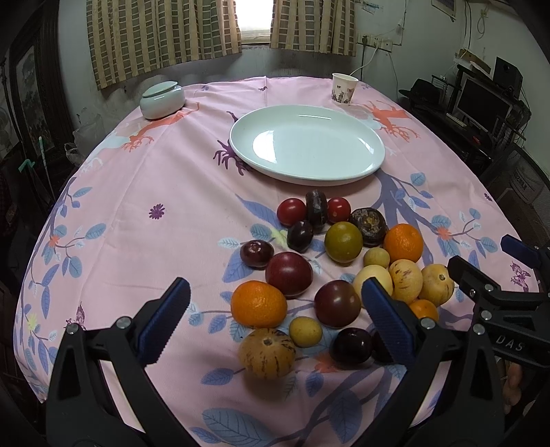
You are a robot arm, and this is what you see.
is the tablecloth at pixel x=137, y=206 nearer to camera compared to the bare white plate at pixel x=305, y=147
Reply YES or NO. YES
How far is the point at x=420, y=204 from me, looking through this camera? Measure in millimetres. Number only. 259
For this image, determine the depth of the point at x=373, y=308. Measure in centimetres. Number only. 9.2
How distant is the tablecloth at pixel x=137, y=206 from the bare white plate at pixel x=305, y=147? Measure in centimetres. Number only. 27.9
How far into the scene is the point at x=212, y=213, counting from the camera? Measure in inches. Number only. 9.8
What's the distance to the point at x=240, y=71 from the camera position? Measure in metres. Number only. 0.976
